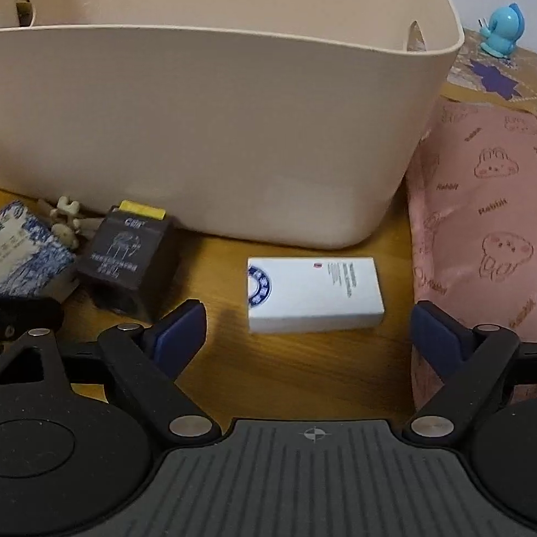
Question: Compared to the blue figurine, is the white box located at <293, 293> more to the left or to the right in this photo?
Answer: left

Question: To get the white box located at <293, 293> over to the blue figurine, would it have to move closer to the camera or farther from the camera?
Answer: farther

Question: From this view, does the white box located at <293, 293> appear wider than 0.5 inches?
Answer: yes

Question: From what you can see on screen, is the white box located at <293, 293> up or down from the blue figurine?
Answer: down

